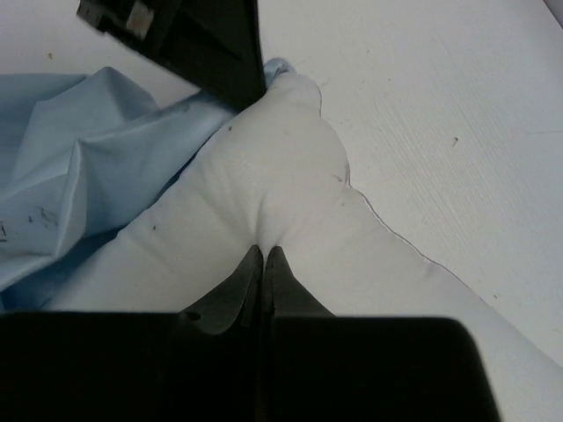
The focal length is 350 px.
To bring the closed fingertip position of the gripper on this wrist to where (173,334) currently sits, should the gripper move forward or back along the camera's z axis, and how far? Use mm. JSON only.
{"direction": "back", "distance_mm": 114}

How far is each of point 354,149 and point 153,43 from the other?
22.4 cm

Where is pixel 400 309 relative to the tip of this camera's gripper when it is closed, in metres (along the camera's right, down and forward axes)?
(0.102, 0.058, 0.126)

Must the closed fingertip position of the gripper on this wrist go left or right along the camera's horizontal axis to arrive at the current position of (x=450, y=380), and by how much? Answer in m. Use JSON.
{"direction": "right", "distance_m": 0.021}

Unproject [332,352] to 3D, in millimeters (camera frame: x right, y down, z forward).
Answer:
(5, 12, 32)

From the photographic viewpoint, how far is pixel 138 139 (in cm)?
19.1

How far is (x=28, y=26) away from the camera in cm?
33.7

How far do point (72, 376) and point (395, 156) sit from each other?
1.084 feet

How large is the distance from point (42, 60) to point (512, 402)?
1.712ft

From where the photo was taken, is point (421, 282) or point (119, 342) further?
point (421, 282)

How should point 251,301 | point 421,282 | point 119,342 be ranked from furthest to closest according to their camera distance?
1. point 421,282
2. point 251,301
3. point 119,342

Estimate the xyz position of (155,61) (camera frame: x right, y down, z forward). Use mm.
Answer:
(-53, -65, 144)

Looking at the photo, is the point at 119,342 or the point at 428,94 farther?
the point at 428,94

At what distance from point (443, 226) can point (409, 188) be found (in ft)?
0.154

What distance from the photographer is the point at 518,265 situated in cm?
31.4

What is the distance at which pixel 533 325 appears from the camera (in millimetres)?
306

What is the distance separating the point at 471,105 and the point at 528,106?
5.9cm

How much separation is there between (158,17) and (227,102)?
0.177ft

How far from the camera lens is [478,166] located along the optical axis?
328mm

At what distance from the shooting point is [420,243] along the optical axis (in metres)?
0.314

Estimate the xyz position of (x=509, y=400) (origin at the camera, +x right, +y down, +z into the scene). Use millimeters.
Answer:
(186, 151, 278)

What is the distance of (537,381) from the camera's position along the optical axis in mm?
289

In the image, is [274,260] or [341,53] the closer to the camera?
[274,260]

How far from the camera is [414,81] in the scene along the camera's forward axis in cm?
34.1

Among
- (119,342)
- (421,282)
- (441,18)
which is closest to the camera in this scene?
(119,342)

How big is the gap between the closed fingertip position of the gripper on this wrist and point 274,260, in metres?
0.026

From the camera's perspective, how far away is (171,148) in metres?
0.192
